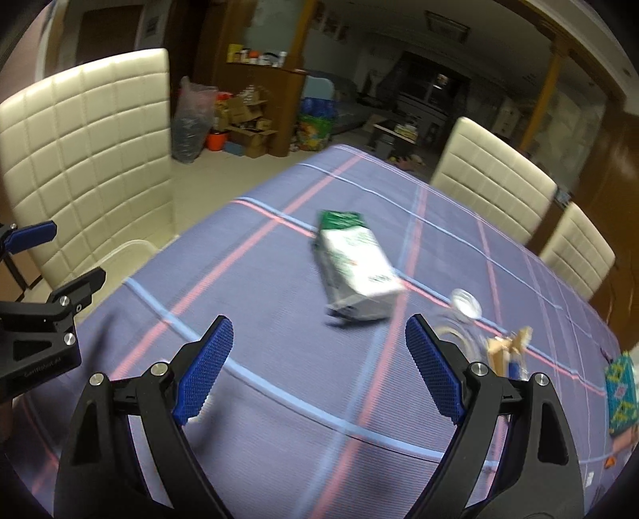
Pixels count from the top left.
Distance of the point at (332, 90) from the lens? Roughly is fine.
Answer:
Roughly 8 feet
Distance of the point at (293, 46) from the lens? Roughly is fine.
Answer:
Roughly 5 feet
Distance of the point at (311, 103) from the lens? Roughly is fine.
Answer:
Roughly 7 feet
